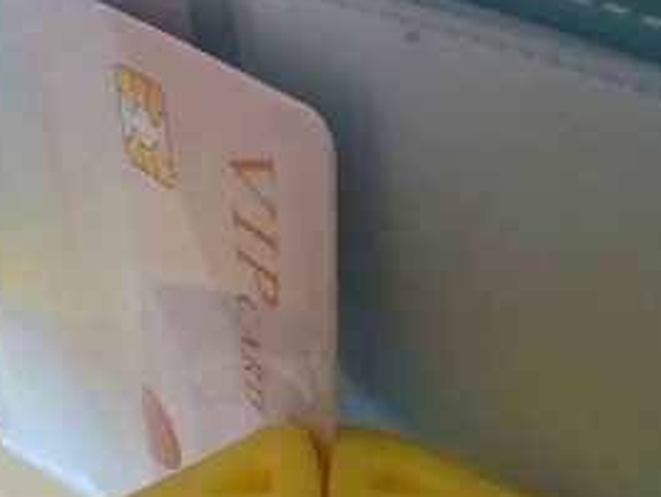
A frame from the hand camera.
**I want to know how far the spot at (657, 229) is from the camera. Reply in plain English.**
In camera coordinates, the spot at (657, 229) has a depth of 8.1 cm.

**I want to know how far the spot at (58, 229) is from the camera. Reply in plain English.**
In camera coordinates, the spot at (58, 229) has a depth of 12.4 cm.

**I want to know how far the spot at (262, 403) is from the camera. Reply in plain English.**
In camera coordinates, the spot at (262, 403) has a depth of 10.5 cm.

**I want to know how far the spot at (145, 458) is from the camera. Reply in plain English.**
In camera coordinates, the spot at (145, 458) has a depth of 13.5 cm.

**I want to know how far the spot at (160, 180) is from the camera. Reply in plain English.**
In camera coordinates, the spot at (160, 180) has a depth of 10.2 cm.

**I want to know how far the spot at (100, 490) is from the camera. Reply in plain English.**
In camera coordinates, the spot at (100, 490) has a depth of 15.2 cm.

